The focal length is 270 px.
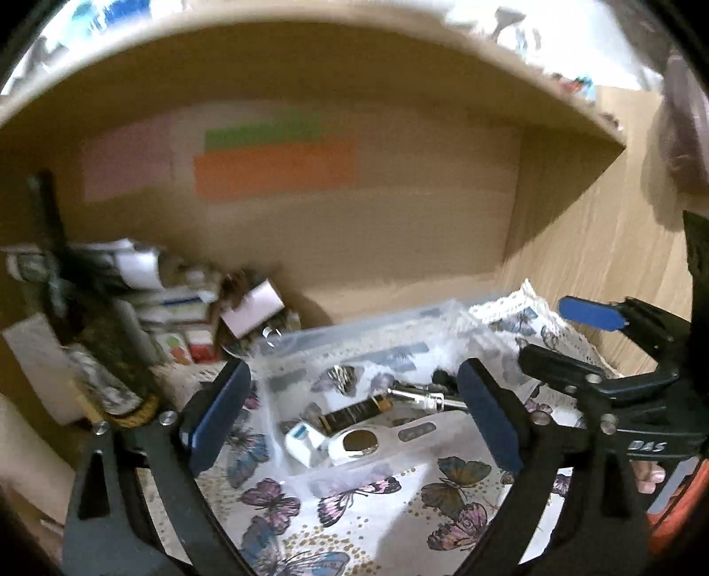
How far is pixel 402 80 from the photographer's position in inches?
8.12

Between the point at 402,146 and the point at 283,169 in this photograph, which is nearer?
the point at 283,169

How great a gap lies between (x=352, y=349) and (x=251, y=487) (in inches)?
8.65

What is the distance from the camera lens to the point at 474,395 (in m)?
0.095

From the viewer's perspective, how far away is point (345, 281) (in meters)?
0.409

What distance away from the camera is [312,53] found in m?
0.134

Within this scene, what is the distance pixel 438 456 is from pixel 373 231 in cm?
30.1

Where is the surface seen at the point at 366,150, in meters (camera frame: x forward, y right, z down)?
(0.324, 0.017, -0.178)

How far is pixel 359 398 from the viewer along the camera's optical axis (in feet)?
0.960

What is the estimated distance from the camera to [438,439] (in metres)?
0.228

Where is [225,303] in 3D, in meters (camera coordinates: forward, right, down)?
(0.288, -0.148, 0.020)

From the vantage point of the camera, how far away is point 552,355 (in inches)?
4.47

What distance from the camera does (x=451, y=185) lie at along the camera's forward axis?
1.267 feet

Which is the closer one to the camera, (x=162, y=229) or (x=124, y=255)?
(x=124, y=255)

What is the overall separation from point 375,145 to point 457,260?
24.9 cm

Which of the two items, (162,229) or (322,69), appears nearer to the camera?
(322,69)

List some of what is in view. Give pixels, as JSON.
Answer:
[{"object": "clear plastic bin", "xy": [368, 328]}]

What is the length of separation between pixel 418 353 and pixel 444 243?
0.628 ft
